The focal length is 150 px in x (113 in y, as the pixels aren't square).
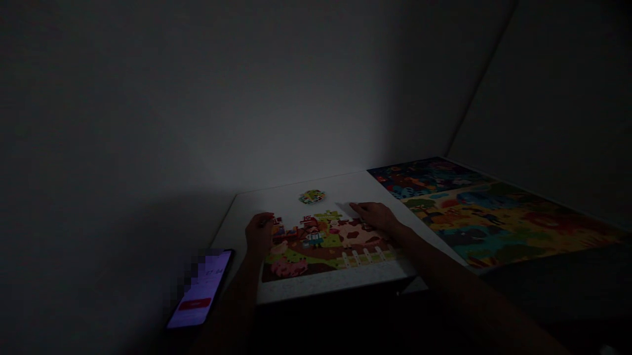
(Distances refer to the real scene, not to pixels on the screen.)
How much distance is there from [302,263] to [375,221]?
21.1 cm

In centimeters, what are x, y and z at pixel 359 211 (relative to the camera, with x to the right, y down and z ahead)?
(12.3, 11.6, 40.7)

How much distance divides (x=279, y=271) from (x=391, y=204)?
36.9 centimetres

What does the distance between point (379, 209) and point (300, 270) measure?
0.846 ft

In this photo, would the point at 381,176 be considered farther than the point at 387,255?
Yes

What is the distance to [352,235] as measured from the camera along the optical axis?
0.38 meters

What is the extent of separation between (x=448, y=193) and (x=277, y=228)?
522 millimetres

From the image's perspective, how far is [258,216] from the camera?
1.284ft

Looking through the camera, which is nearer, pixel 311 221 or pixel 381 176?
pixel 311 221

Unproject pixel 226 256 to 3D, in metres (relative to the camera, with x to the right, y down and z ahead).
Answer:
(-0.214, 0.256, 0.377)

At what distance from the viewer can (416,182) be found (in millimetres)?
529

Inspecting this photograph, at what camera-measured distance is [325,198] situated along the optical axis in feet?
1.73

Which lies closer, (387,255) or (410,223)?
(387,255)

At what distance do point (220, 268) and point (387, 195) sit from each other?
51.7 cm

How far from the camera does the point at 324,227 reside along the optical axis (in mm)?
421

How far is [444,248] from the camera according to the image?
32.1 centimetres

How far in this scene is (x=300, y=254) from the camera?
0.36m

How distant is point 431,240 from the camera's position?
0.34 metres

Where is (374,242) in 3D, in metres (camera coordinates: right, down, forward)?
(0.142, 0.199, 0.356)

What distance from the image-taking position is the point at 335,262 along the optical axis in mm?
331

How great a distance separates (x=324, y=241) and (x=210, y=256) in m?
0.28

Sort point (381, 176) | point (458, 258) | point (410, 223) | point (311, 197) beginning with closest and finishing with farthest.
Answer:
point (458, 258)
point (410, 223)
point (311, 197)
point (381, 176)

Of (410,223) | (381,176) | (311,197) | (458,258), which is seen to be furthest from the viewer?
(381,176)
